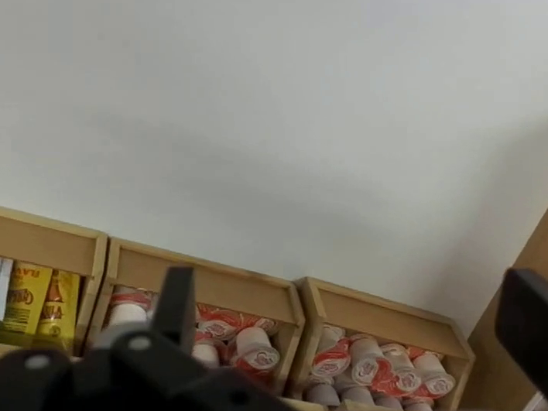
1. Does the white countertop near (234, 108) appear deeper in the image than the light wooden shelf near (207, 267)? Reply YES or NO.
NO.
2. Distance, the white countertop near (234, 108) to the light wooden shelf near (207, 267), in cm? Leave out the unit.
13.8
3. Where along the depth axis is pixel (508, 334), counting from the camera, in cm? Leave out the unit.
15.7
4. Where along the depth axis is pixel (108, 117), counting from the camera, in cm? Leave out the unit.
38.9
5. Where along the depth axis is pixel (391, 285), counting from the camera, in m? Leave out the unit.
0.516
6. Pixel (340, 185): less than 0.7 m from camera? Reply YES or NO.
YES.
